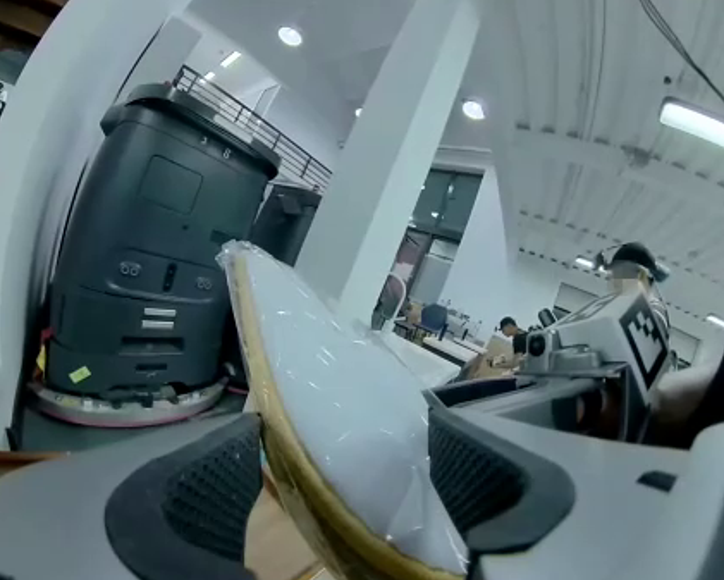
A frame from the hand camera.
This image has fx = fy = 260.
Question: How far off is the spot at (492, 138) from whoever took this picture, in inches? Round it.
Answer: Roughly 92 in from the viewpoint.

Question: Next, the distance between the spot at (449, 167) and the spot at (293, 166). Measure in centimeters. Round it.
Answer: About 381 cm, straight-line.

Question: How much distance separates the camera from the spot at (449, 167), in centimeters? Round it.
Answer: About 603 cm from the camera.

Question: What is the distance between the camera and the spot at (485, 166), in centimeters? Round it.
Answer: Roughly 545 cm from the viewpoint.

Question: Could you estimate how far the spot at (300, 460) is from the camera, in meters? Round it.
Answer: That's 0.08 m.

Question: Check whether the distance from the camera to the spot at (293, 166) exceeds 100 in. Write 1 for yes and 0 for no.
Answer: 1

